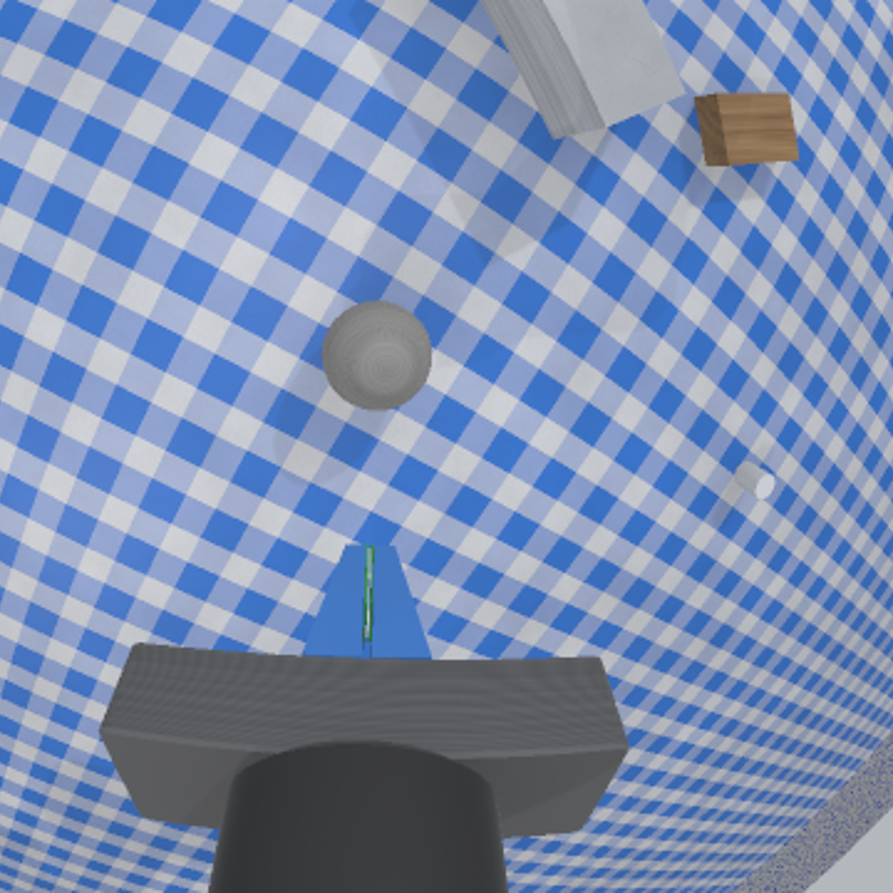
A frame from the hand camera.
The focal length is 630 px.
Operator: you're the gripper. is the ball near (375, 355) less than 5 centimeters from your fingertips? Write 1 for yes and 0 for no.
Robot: 0
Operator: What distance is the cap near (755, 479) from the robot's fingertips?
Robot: around 21.8 centimeters
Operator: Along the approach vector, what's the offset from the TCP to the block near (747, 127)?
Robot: around 11.3 centimeters
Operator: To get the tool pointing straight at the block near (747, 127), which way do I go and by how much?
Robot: right 16.2 centimeters / up 13.7 centimeters
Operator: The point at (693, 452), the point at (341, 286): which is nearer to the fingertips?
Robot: the point at (341, 286)
